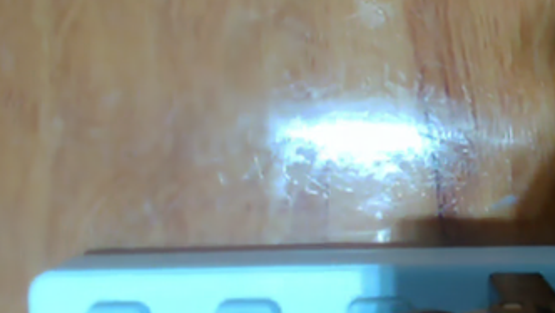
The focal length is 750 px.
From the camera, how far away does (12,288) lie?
298mm

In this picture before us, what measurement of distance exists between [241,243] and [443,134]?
0.08m

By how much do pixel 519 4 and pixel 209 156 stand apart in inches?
4.79

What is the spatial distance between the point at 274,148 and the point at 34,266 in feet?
0.33

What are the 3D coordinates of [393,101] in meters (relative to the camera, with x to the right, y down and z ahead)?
(0.040, -0.019, 0.262)

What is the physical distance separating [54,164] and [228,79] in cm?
7.2

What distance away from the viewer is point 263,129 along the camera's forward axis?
273 mm

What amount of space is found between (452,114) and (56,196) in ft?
0.48

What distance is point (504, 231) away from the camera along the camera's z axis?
0.26 m

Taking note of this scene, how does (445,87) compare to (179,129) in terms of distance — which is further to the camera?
(179,129)

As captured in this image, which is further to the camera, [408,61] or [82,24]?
[82,24]

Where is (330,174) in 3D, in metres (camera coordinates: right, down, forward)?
(0.019, 0.007, 0.269)

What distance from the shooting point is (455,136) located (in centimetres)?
25.8

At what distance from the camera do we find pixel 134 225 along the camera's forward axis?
11.26 inches

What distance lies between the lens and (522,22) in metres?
0.25

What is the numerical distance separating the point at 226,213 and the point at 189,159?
0.077 ft

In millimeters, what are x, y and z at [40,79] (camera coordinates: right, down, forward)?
(-85, -28, 290)

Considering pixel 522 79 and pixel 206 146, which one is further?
pixel 206 146

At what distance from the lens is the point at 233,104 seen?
27.5cm

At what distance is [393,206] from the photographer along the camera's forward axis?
0.26 metres

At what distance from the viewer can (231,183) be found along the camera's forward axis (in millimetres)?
277
